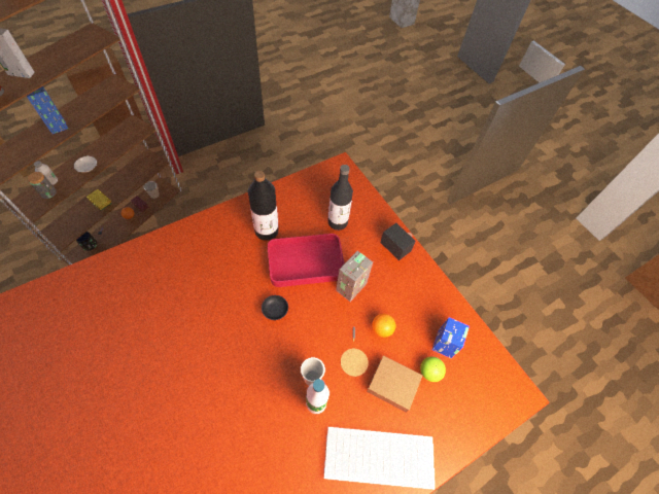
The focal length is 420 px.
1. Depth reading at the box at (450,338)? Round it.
1.2m
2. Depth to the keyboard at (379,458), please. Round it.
1.2m
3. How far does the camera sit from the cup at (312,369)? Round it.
1.3m
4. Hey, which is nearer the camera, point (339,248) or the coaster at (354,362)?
the coaster at (354,362)
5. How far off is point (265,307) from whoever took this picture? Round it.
1.4m
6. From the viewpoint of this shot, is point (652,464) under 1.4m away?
no
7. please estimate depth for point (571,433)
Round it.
2.1m
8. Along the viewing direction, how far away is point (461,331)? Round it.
1.3m
